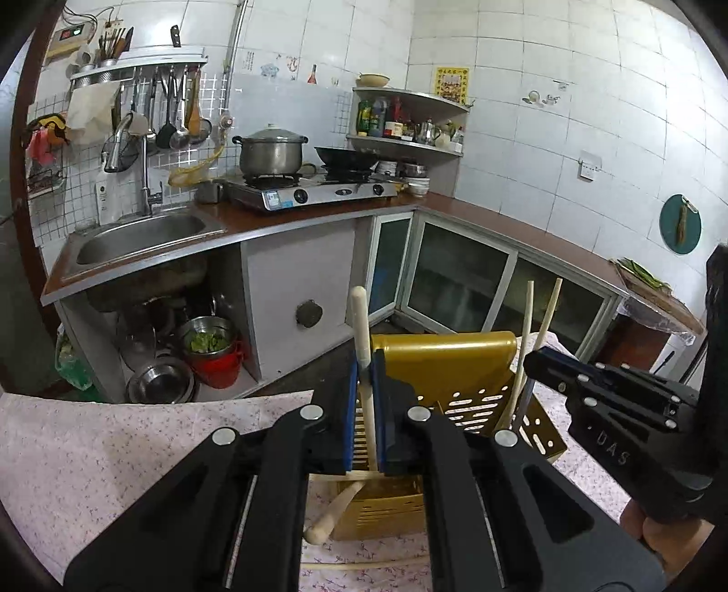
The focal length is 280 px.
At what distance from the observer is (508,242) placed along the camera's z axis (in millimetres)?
1092

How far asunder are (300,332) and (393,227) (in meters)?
0.641

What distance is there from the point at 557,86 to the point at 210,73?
6.024 ft

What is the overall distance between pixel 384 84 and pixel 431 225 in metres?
0.947

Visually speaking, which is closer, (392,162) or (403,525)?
(403,525)

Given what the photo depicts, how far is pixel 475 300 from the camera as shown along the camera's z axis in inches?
51.90

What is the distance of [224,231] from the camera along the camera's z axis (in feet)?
2.357

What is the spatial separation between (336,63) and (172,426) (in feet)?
5.812

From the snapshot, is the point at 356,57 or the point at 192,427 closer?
the point at 192,427

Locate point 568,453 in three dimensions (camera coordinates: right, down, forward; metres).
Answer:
(0.256, 0.205, 0.236)

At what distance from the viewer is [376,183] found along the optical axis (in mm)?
1208

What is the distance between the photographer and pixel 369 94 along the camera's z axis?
141.9cm

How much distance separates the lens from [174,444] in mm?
210

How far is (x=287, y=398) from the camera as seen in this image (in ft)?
0.988

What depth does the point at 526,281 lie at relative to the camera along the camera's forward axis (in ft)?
3.684

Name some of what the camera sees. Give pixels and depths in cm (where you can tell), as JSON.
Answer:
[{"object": "loose chopstick", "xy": [364, 565]}, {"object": "wooden chopstick", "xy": [364, 346], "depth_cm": 10.9}, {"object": "yellow slotted utensil holder", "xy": [459, 392], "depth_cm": 18.7}]

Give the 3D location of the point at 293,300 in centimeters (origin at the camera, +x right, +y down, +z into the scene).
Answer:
(-27.7, 4.0, 108.9)

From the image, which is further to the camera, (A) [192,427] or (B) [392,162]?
(B) [392,162]
